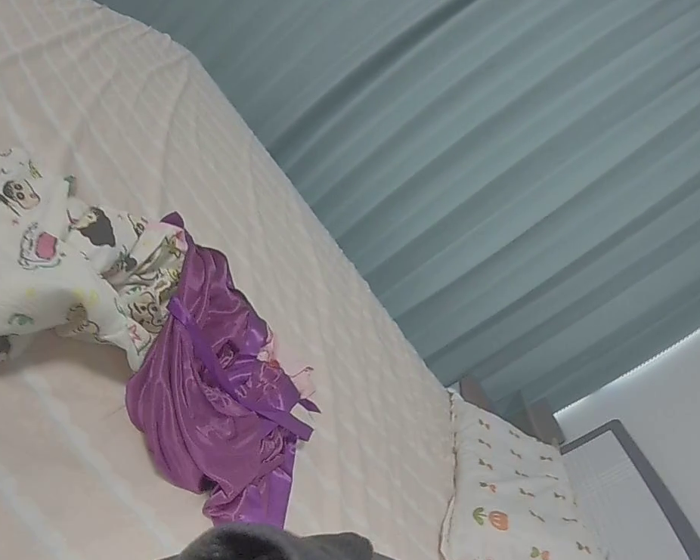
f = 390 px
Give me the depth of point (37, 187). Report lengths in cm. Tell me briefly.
In camera coordinates, point (37, 187) has a depth of 35.8 centimetres.
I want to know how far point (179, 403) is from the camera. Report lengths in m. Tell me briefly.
The distance from the camera to point (179, 403) is 0.329 metres.
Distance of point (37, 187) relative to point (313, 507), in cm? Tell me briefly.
The real-world distance between point (313, 507) and point (37, 187) is approximately 49.7 centimetres.
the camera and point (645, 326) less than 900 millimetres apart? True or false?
false
